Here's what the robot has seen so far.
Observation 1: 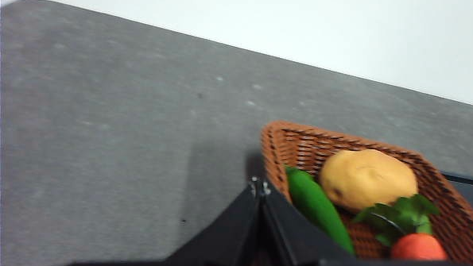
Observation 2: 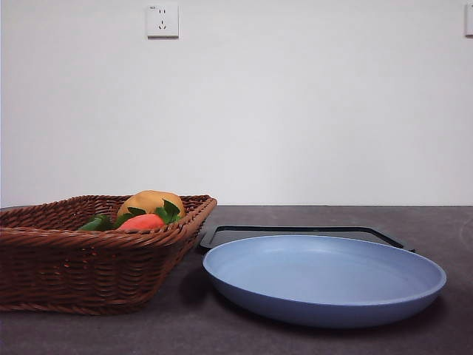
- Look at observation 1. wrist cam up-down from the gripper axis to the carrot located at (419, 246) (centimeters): down 12.0
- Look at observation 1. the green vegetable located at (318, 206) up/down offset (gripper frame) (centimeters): down 10.5
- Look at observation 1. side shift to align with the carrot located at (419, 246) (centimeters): right 12.4
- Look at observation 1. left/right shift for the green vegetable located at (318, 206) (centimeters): right 4.9
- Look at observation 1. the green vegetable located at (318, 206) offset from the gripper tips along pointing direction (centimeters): 14.6
